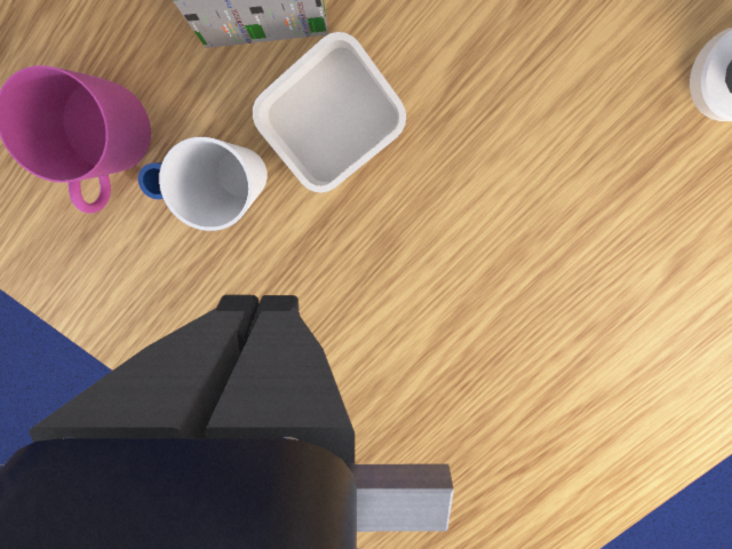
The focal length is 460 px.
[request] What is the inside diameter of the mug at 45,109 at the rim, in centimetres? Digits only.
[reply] 9.4
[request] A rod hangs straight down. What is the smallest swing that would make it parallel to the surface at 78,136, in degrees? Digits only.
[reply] 90
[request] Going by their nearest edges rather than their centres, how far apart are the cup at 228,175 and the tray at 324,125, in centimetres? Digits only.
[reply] 2.0
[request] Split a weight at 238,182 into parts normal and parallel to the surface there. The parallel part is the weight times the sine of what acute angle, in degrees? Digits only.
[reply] 0
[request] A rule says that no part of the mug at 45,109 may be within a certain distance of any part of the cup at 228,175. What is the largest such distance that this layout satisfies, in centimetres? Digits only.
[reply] 6.1
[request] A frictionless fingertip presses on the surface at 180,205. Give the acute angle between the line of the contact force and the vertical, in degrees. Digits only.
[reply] 83
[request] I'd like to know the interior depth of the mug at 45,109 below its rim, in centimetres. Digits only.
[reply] 8.6
